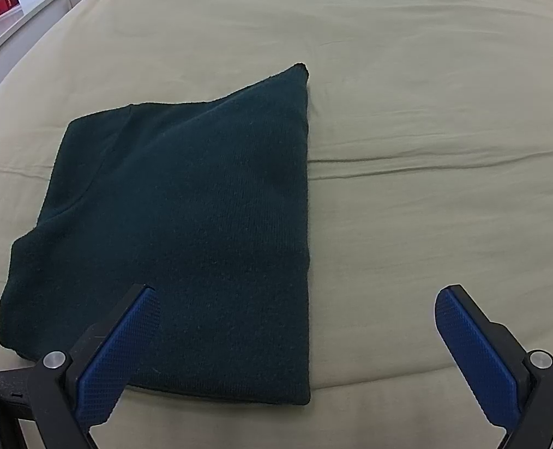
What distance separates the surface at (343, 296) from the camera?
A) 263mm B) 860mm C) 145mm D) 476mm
A
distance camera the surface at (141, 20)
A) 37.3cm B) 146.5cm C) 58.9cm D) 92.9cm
C
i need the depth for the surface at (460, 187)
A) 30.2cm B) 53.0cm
A
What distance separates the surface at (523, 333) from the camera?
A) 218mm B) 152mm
A
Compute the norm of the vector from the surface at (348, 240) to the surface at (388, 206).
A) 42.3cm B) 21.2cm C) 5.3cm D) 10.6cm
C
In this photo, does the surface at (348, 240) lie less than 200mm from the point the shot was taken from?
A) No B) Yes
A
